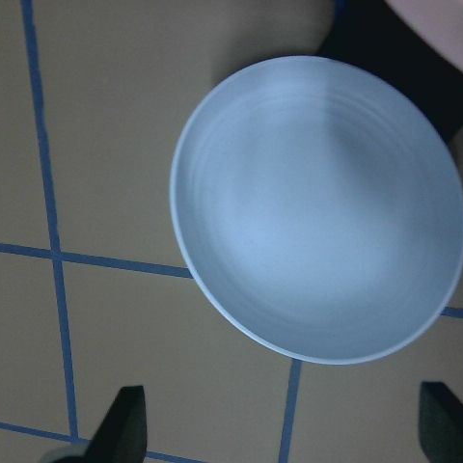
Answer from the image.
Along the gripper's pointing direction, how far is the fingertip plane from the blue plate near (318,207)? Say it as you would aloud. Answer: twenty centimetres
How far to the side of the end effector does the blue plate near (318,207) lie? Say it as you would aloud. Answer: right four centimetres
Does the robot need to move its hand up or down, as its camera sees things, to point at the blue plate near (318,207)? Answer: up
